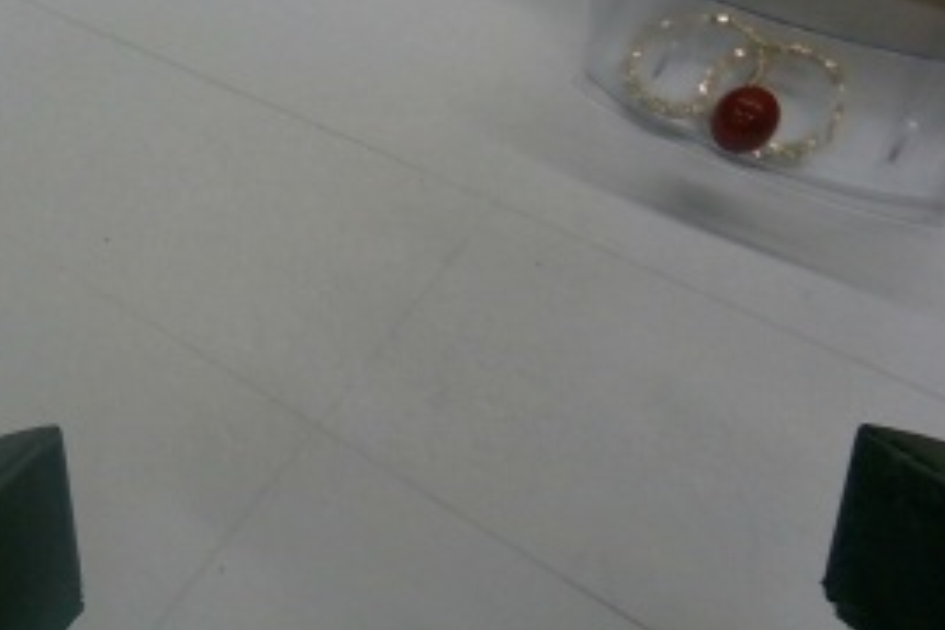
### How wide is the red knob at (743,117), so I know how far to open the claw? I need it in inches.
0.6 in.

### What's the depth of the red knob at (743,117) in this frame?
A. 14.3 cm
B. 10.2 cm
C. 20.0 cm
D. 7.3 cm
C.

